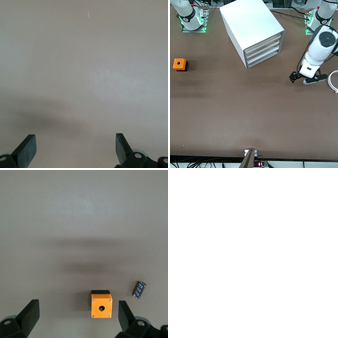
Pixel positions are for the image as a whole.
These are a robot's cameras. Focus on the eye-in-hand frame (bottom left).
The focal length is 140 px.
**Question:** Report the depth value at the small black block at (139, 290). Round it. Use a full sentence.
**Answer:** In this image, the depth of the small black block at (139, 290) is roughly 50 cm.

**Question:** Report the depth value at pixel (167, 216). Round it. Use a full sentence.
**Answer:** In this image, the depth of pixel (167, 216) is roughly 45 cm.

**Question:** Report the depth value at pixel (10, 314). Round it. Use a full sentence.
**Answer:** In this image, the depth of pixel (10, 314) is roughly 55 cm.

